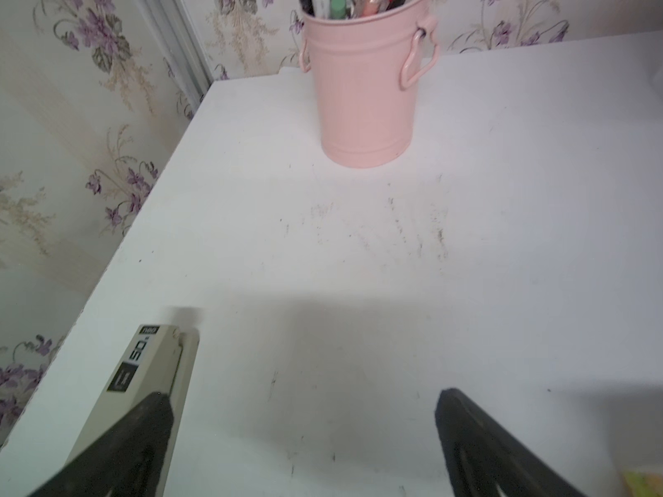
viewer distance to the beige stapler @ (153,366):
6 inches
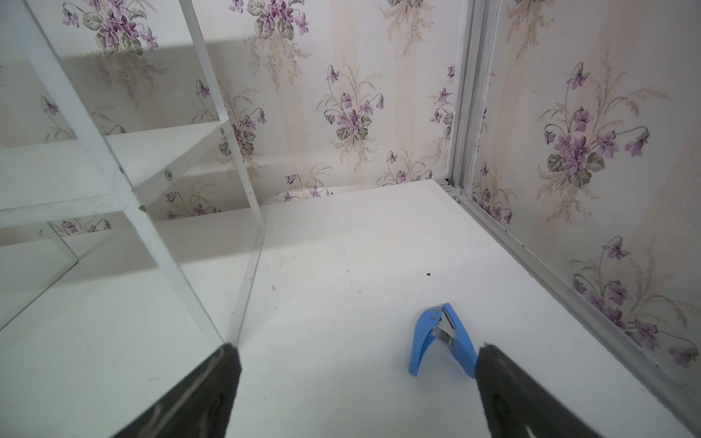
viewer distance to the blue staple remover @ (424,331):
9 inches
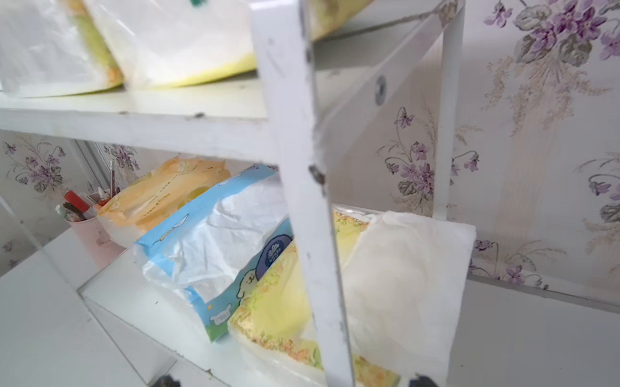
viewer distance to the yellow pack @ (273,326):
8 inches
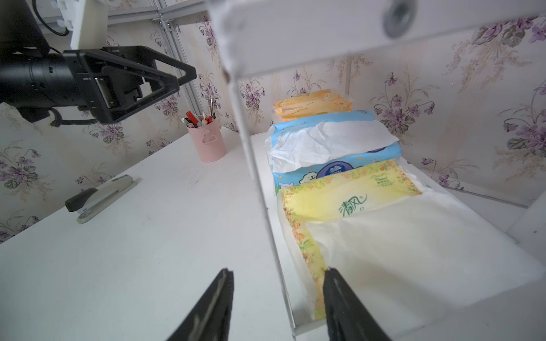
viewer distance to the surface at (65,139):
22 inches
